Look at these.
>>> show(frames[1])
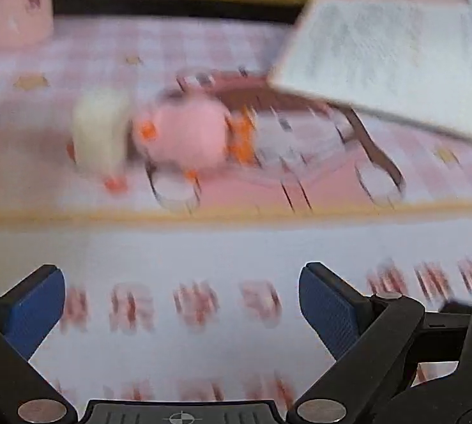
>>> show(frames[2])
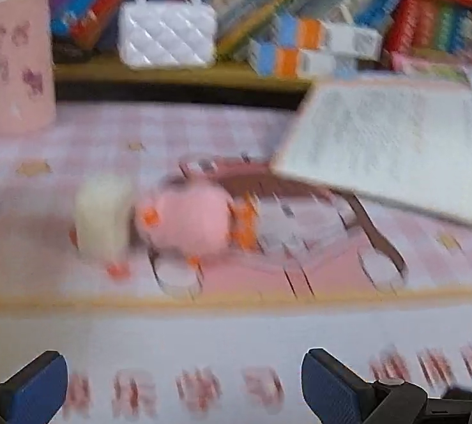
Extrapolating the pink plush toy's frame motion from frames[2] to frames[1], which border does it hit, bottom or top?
Top
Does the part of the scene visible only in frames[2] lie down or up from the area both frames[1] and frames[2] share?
Up
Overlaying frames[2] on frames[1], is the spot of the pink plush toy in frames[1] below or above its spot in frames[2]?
Above
